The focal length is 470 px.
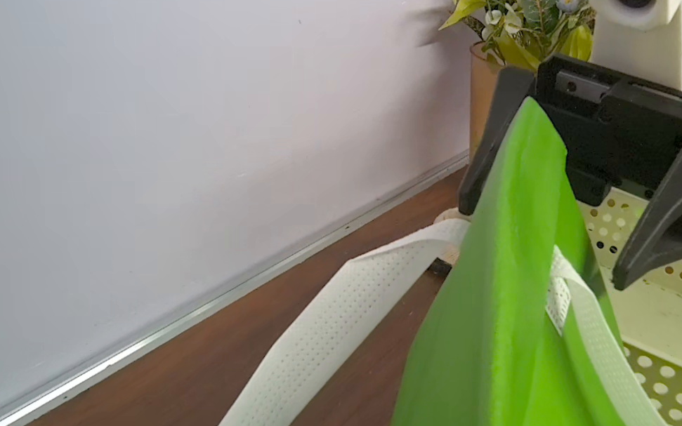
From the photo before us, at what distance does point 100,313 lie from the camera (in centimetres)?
43.9

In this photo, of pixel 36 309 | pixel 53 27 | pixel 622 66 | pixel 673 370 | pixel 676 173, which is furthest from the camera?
pixel 36 309

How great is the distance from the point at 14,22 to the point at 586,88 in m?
0.344

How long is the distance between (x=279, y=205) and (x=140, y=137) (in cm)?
14.4

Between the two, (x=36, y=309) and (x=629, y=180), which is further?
(x=36, y=309)

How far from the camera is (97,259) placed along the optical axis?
42.9 cm

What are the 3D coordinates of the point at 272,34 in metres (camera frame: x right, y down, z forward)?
(-0.053, -0.149, 0.476)

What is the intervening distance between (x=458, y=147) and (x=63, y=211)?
509 mm

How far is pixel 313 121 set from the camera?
53.2 cm

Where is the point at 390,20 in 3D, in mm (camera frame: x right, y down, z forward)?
(62, -205, 566)

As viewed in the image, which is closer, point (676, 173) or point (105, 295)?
point (676, 173)

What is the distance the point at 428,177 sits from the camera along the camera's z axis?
68.0 cm

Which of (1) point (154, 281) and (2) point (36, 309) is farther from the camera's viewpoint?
(1) point (154, 281)

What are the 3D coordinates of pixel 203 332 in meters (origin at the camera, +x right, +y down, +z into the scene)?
(-0.109, 0.097, 0.442)

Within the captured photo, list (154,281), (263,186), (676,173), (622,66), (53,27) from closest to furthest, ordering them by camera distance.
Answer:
1. (676,173)
2. (622,66)
3. (53,27)
4. (154,281)
5. (263,186)

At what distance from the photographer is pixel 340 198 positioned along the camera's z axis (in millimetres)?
586

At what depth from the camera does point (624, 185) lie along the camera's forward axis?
23.5 cm

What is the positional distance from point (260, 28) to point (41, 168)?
19.5 centimetres

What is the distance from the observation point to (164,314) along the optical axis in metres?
0.469

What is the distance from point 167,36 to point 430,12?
32.3 cm

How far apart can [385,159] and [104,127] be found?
0.308 m

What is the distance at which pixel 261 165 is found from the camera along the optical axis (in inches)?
19.94

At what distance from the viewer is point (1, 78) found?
36.6 centimetres
